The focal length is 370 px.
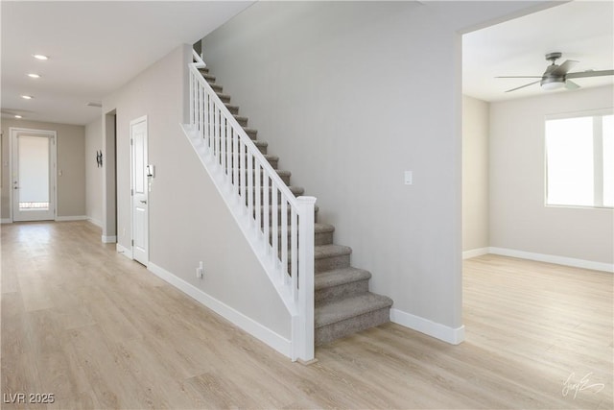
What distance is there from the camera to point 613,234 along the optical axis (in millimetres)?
5191

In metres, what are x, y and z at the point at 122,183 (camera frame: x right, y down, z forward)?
(-3.01, -0.34, 6.06)

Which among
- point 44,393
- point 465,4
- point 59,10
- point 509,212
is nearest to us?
point 44,393

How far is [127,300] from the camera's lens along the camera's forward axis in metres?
3.76

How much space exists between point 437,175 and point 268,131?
2578mm

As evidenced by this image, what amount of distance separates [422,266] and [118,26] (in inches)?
140

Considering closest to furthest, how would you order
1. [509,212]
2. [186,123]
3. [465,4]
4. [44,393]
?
1. [44,393]
2. [465,4]
3. [186,123]
4. [509,212]

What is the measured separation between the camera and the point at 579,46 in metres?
3.97

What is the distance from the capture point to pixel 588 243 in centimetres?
544

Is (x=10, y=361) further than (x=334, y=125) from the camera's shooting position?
No

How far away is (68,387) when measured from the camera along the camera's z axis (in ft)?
7.11

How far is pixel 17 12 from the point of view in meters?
3.28

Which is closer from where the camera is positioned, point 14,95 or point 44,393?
point 44,393

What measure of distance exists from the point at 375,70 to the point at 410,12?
0.53 metres

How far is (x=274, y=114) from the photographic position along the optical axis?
4.70 meters

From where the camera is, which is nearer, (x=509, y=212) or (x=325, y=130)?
(x=325, y=130)

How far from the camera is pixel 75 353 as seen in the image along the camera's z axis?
2.58 meters

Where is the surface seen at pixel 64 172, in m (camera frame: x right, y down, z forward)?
(-6.70, -0.90, 10.29)

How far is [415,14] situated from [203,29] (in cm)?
205

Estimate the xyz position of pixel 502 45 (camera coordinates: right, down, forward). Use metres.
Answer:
(2.08, -1.69, 3.96)

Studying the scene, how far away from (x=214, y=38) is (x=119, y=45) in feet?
7.64

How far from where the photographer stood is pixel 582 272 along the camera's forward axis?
517cm

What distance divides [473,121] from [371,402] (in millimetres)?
5384
